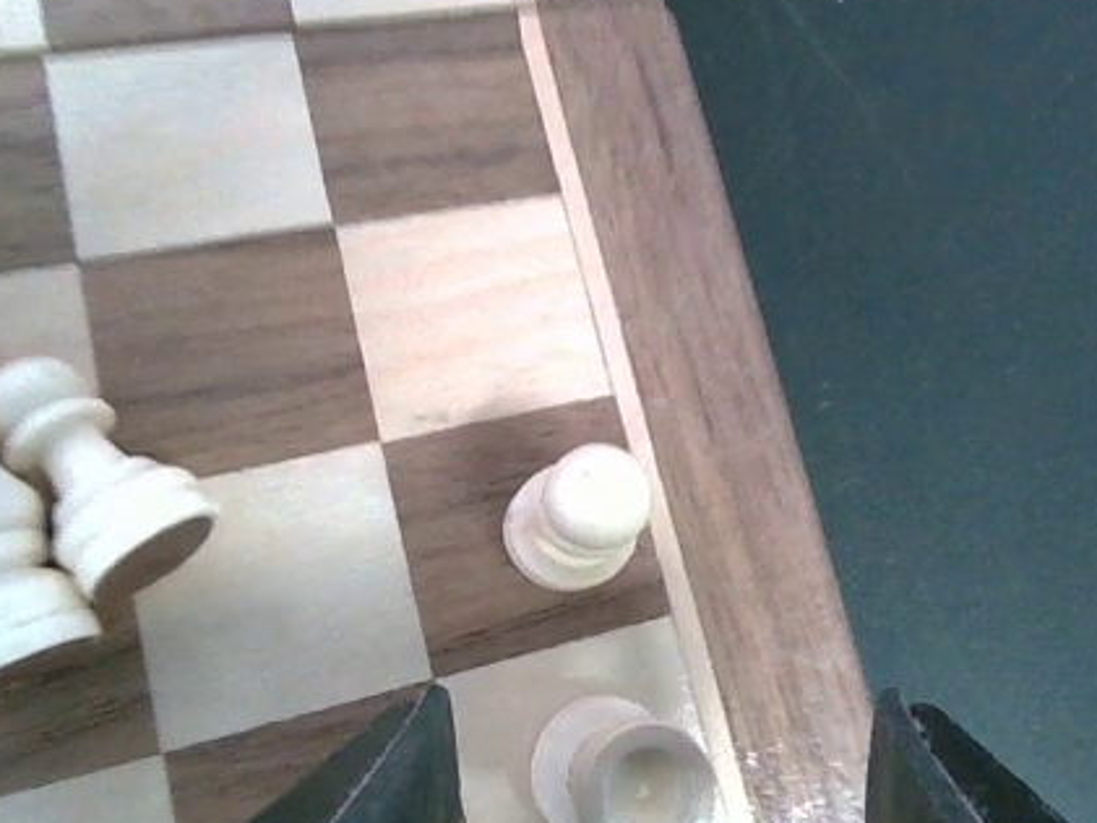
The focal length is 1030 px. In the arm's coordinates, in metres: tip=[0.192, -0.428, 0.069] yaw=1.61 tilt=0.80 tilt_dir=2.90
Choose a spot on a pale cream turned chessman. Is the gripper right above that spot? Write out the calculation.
Pale cream turned chessman: at (131, 516)
Going straight down, the gripper lands at: (663, 758)
Gap right in the picture ≈ -0.053 m
Gap up in the picture ≈ 0.023 m
Picture right, in the arm's axes = (cos(yaw), sin(yaw)) = (cos(1.61), sin(1.61)) = (-0.039, 0.999)
Picture up, in the arm's axes = (-sin(yaw), cos(yaw)) = (-0.999, -0.039)
Move = gap right × picture right + gap up × picture up = -0.053 × (-0.039, 0.999) + 0.023 × (-0.999, -0.039) = (-0.021, -0.054) m
Target = tip + move = (0.192, -0.428) + (-0.021, -0.054) = (0.171, -0.482) m
Distance to move = √((-0.021)² + (-0.054)²) = 0.058 m
Lined up (within 0.02 m)? 0.058 ≥ 0.02, so no
